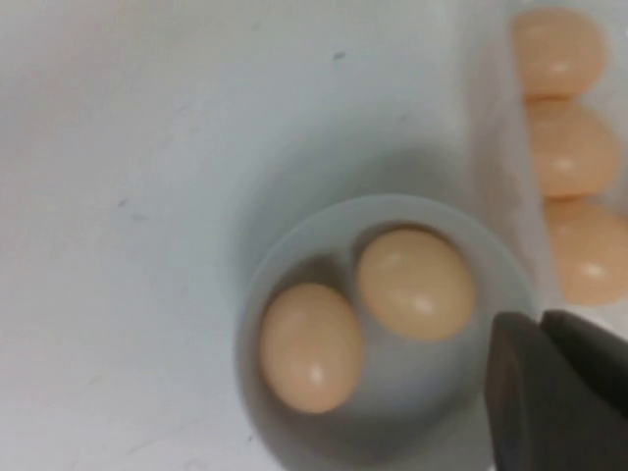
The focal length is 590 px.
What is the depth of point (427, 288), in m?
0.253
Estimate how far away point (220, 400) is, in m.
0.278
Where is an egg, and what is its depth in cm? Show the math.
Pixel: (415, 280)
Endpoints: (373, 241), (461, 329)
Span in the image = sqrt((461 - 373)^2 + (329 - 241)^2) = 124 px
Physical span: about 5.4 cm
Distance = focal length * physical span / span in the image = 590 * 5.4 / 124 = 25.7 cm
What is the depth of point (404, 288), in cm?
25.6
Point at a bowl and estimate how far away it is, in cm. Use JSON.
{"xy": [413, 416], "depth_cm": 27.4}
